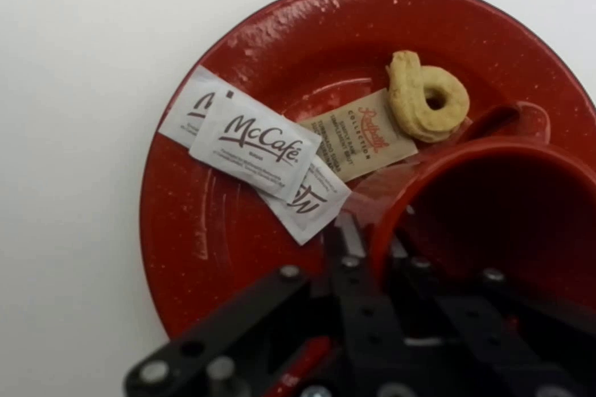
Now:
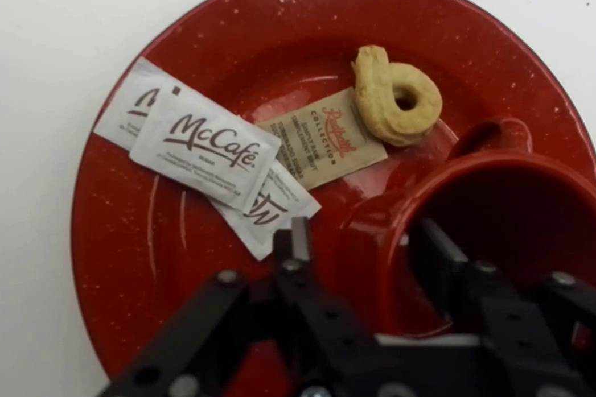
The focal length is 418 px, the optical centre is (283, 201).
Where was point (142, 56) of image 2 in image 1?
[199, 63]
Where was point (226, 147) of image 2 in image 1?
[273, 144]
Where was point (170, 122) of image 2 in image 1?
[224, 122]
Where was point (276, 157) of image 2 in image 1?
[317, 152]
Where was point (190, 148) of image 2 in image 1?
[241, 145]
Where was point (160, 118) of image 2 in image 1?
[216, 118]
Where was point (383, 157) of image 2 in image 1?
[414, 152]
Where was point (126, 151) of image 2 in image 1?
[186, 148]
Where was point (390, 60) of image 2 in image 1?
[422, 64]
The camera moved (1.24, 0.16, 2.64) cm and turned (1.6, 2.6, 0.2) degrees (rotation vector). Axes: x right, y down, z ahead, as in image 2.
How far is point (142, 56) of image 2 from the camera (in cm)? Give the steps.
In image 1: (199, 63)
Lens distortion: small
Corrected for the turn = (199, 63) rotated by (-1.6, -2.6, -0.2) degrees = (179, 75)
Shift in x = 179 - 142 = 37 px
Pixels from centre = 179 - 283 = -104 px
Depth = (focal length · move right - pixels from centre · move ahead) / shift = (418 · 1.24 - (-104) · 2.64) / 37 = (518.32 - (-274.56)) / 37 = 792.88 / 37 = 21.4 cm
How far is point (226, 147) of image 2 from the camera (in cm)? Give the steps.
In image 1: (273, 144)
Lens distortion: small
Corrected for the turn = (273, 144) rotated by (-1.6, -2.6, -0.2) degrees = (254, 156)
Shift in x = 254 - 226 = 28 px
Pixels from centre = 254 - 283 = -29 px
Depth = (focal length · move right - pixels from centre · move ahead) / shift = (418 · 1.24 - (-29) · 2.64) / 28 = (518.32 - (-76.56)) / 28 = 594.88 / 28 = 21.2 cm
